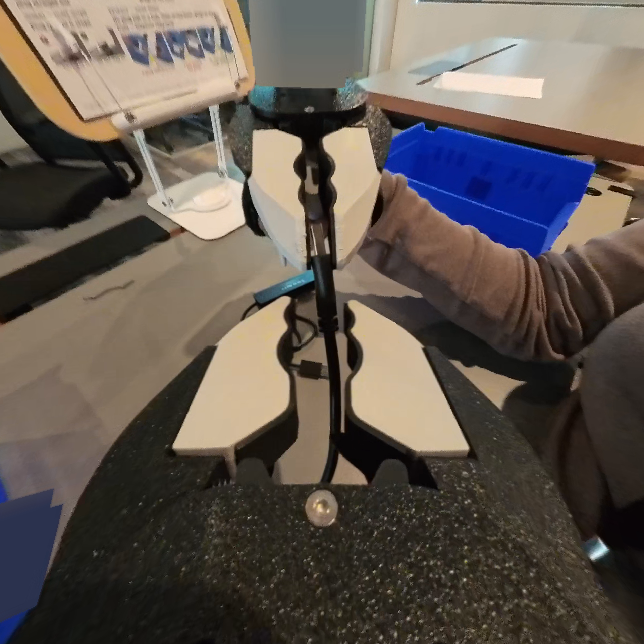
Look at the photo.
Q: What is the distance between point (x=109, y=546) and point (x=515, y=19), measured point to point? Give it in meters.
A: 4.446m
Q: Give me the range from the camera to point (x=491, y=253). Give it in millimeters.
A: 261mm
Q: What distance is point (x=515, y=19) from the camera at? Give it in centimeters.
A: 266.6cm
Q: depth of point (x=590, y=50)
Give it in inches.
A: 43.7in
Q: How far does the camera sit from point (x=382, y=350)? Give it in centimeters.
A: 9.1cm
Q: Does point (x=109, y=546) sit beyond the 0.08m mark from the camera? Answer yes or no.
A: No
